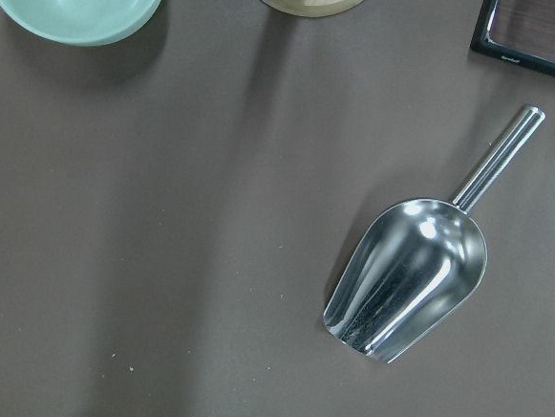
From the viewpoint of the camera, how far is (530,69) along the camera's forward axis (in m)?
0.381

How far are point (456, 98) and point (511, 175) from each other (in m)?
0.082

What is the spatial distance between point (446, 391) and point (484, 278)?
104 mm

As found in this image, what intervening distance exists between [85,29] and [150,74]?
0.200ft

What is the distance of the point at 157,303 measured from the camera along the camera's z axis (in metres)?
0.378

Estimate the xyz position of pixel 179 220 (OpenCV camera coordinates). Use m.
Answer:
(-0.084, 0.010, 0.375)

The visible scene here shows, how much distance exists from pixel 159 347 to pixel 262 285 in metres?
0.103

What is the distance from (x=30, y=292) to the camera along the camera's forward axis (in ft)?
1.224

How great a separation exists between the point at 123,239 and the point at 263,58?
0.194 m

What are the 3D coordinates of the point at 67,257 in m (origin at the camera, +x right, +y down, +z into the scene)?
(-0.178, 0.042, 0.373)

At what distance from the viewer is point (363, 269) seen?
0.367 m

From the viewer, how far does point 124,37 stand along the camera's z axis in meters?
0.336

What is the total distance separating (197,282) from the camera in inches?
14.89

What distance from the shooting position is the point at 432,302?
367mm

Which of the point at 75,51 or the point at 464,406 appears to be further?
the point at 464,406

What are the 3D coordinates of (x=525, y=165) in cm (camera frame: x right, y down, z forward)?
(21.6, -3.7, 38.5)

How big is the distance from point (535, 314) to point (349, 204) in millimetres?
191

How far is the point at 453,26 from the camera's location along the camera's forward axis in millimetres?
377

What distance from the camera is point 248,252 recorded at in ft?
1.243
